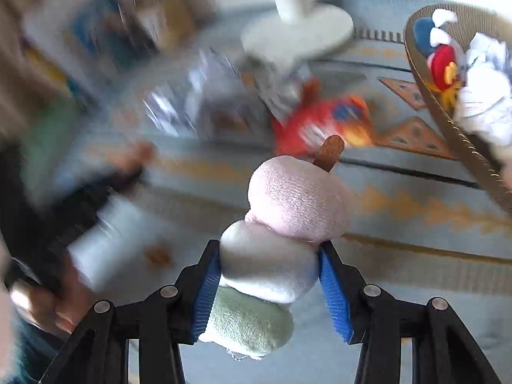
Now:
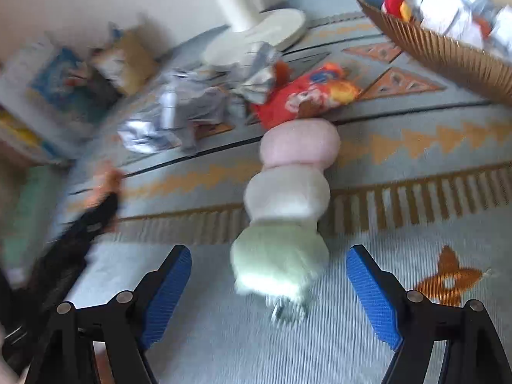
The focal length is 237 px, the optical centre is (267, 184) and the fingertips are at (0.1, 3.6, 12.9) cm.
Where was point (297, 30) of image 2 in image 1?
[342, 38]
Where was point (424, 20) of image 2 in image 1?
[466, 89]
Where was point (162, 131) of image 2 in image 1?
[185, 116]
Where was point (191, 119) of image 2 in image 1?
[214, 113]
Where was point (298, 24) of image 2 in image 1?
[344, 31]
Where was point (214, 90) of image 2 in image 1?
[241, 89]
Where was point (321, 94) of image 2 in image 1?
[334, 134]
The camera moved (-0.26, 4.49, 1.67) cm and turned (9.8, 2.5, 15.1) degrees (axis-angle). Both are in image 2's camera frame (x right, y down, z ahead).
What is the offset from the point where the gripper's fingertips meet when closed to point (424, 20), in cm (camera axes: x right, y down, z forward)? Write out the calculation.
In image 1: (466, 89)
Lens distortion: too large to triangulate
Depth by eye ≈ 13.0 cm
Right of the camera ≈ 13.4 cm
Down from the camera ≈ -13.9 cm
Offset = (right, down, depth) − fingertips = (13.4, -13.9, 13.0) − (0.1, 3.6, 12.9) = (13.3, -17.5, 0.1) cm
Between the fingers? no
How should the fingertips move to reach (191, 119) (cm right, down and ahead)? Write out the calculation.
In image 1: (214, 113)
Lens distortion: small
With the camera's turn undone = (214, 113) rotated by (-9.8, -2.5, -15.1) degrees = (194, 171)
Shift in y = 171 − 119 = 52 px
Pixels from centre = 171 − 184 = -13 px
Depth = (focal length × move down − pixels from centre × move ahead) / shift = (237 × 4.49 − (-13) × 1.67) / 52 = (1064.13 − (-21.71)) / 52 = 1085.84 / 52 = 20.9 cm
Right of the camera ≈ -7.0 cm
Down from the camera ≈ -6.0 cm
Offset = (right, down, depth) − fingertips = (-7.0, -6.0, 20.9) − (0.1, 3.6, 12.9) = (-7.1, -9.6, 8.0) cm
Between the fingers? no
